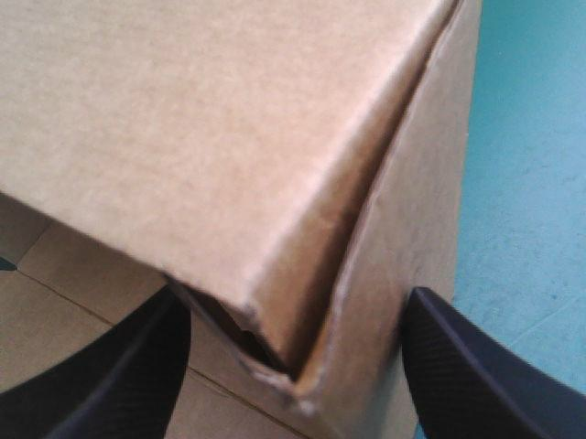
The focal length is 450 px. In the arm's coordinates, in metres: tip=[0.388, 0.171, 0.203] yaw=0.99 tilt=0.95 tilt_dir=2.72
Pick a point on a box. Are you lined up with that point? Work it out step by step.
Box: at (263, 150)
Where the gripper would land if lowered straight down: (296, 316)
Offset right in the picture ≈ 0.007 m, ignoring height (the point only appears left of the landing spot because of the viewpoint)
Offset up in the picture ≈ 0.006 m
Picture right, in the arm's axes = (cos(yaw), sin(yaw)) = (cos(0.99), sin(0.99)) = (0.549, 0.836)
Picture up, in the arm's axes = (-sin(yaw), cos(yaw)) = (-0.836, 0.549)
Move = offset right * picture right + offset up * picture up = 0.007 * (0.549, 0.836) + 0.006 * (-0.836, 0.549) = (-0.001, 0.009) m
Target = tip + move = (0.388, 0.171) + (-0.001, 0.009) = (0.387, 0.180) m
Length of the move = sqrt((-0.001)^2 + 0.009^2) = 0.009 m
Lined up (within 0.02 m)? 0.009 < 0.02, so yes
